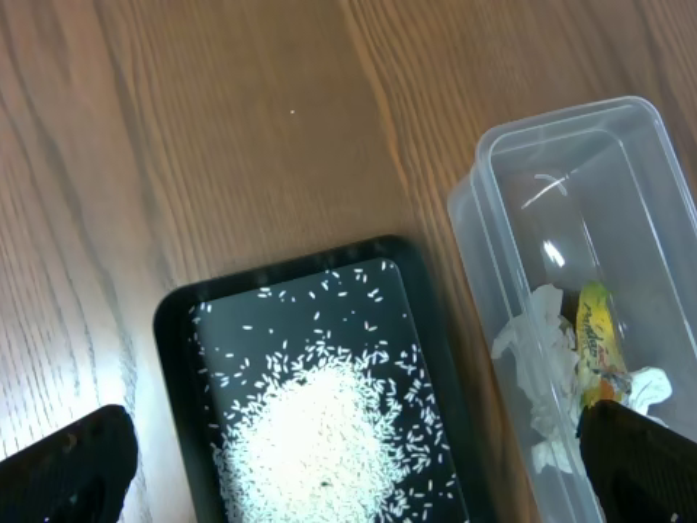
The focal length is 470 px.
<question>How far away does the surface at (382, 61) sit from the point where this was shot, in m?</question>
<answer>Approximately 0.394 m.</answer>
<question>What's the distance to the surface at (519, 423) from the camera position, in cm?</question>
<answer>Approximately 36.1 cm.</answer>
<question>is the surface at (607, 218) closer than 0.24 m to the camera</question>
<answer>No.</answer>
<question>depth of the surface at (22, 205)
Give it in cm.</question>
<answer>Approximately 34.4 cm.</answer>
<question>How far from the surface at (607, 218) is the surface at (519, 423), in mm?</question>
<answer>Approximately 173 mm.</answer>
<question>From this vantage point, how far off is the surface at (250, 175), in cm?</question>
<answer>Approximately 36.7 cm.</answer>
